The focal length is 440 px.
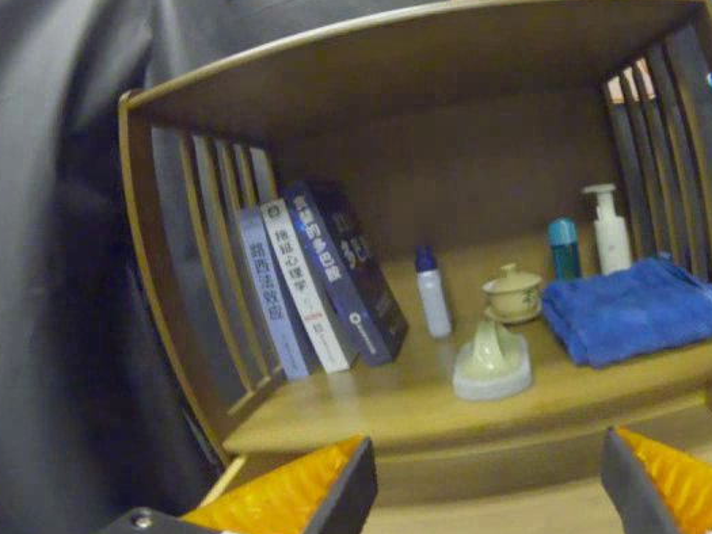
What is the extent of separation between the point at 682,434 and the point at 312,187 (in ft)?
1.770

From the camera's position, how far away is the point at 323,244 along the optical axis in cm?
52.6

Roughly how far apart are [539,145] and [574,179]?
0.080 m

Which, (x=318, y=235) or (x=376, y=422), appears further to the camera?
(x=318, y=235)

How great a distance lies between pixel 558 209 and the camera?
0.604 m

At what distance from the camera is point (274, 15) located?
0.683m

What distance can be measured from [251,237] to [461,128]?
34.9cm

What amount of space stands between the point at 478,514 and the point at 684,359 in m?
0.260

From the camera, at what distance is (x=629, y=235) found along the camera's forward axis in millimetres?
558

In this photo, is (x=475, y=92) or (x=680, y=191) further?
(x=475, y=92)

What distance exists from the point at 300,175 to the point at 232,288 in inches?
9.12

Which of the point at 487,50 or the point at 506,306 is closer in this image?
the point at 487,50

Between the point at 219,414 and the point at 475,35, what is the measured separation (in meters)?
0.496

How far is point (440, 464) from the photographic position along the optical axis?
46.0 cm

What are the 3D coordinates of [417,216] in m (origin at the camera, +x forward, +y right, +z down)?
(0.652, 0.088, -0.086)

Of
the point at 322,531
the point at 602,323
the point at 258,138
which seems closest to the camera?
the point at 322,531

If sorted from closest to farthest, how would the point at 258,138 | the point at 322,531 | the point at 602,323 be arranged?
the point at 322,531
the point at 602,323
the point at 258,138

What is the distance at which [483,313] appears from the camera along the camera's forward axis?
62.7 centimetres

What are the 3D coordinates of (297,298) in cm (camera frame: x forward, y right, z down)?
(54.7, -7.3, 4.4)

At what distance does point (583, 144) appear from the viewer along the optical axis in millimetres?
580

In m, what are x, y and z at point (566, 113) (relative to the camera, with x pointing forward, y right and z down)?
(0.578, 0.301, -0.273)

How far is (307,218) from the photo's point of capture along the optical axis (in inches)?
20.77

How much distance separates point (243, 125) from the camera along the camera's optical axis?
527 mm
